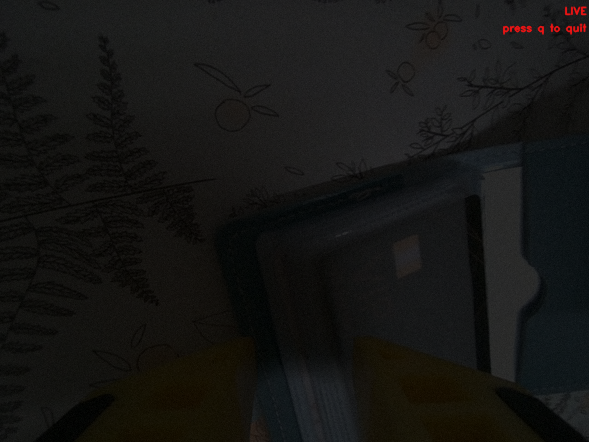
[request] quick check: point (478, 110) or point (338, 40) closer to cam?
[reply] It looks like point (338, 40) is nearer.
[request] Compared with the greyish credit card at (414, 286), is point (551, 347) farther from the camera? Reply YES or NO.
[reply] YES.
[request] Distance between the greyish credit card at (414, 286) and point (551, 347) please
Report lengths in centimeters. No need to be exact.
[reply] I get 7 cm.
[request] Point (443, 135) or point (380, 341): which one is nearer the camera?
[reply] Point (380, 341).
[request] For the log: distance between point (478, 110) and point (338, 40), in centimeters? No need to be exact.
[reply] Close to 5 cm.
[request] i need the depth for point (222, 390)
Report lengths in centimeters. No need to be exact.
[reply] I'd estimate 6 cm.
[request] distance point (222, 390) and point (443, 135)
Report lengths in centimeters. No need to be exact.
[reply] Roughly 10 cm.
